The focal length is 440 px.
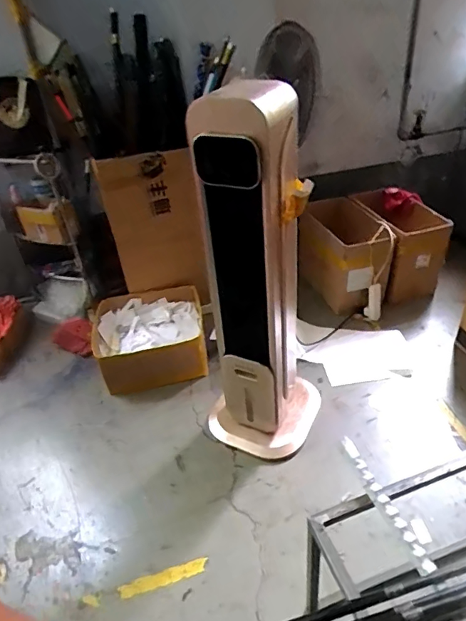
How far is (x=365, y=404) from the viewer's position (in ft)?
5.48

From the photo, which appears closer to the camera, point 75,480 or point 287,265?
point 287,265

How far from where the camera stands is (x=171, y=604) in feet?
3.96

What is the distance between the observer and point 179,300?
207.8 cm

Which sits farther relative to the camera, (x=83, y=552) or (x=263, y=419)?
(x=263, y=419)

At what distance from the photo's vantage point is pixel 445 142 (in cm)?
217.0

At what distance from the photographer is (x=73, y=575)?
50.56 inches

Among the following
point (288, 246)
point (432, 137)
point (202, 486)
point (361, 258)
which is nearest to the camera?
point (288, 246)

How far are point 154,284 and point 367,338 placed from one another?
1.01 m

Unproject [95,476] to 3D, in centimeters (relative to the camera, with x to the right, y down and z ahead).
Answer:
(-47.1, 56.9, 152.6)

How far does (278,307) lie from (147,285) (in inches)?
39.05

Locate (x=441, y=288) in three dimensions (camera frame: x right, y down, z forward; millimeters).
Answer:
(1015, -106, 2164)

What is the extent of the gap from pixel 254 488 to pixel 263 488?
0.092ft

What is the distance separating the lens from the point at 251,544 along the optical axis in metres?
1.32

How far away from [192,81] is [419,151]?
3.869ft

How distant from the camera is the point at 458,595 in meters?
0.74

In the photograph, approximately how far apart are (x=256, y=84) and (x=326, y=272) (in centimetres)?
104.4

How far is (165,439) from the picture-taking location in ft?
5.34

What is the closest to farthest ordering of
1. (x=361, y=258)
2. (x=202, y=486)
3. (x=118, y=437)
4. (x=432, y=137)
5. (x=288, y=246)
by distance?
1. (x=288, y=246)
2. (x=202, y=486)
3. (x=118, y=437)
4. (x=361, y=258)
5. (x=432, y=137)

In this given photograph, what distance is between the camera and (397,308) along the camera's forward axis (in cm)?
221.7

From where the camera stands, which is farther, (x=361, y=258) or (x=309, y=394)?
(x=361, y=258)

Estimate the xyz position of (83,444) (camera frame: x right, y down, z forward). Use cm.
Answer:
(-55.7, 49.6, 164.8)

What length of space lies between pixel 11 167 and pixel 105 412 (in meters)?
1.10
